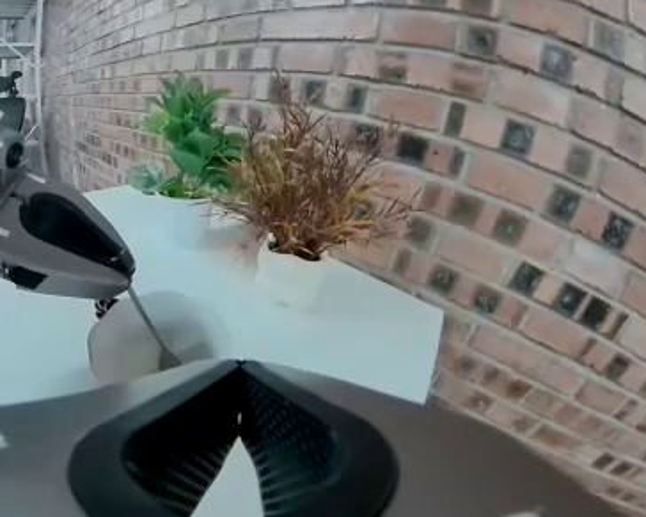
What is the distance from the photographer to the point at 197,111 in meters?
0.333

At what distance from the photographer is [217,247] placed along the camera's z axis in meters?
0.450

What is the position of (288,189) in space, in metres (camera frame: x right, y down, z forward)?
(-0.035, -0.074, 0.279)

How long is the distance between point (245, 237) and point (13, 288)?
409mm

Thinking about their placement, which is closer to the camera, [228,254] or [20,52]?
[228,254]

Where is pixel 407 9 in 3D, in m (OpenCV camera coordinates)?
(0.155, -0.365, 0.323)

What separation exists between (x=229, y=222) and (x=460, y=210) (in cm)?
42.8

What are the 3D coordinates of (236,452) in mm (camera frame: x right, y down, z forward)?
(-62, 166, 196)

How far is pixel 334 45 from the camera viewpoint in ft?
1.269

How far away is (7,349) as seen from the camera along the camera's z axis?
6.16 inches

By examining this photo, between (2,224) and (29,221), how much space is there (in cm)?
2.4

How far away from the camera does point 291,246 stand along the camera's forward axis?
323mm

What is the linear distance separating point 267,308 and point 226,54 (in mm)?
540

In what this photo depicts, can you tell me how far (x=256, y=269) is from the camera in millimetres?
428

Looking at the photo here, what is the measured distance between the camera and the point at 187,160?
359 millimetres

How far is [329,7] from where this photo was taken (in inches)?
14.16

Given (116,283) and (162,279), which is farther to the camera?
(162,279)

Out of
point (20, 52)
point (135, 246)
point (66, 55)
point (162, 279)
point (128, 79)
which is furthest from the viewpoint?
point (20, 52)

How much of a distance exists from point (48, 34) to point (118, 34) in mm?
1338

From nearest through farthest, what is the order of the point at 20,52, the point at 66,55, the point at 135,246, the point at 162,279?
the point at 162,279 → the point at 135,246 → the point at 66,55 → the point at 20,52

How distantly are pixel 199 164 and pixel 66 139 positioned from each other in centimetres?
154.7

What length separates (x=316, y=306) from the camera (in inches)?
15.52

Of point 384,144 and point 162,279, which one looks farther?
point 384,144
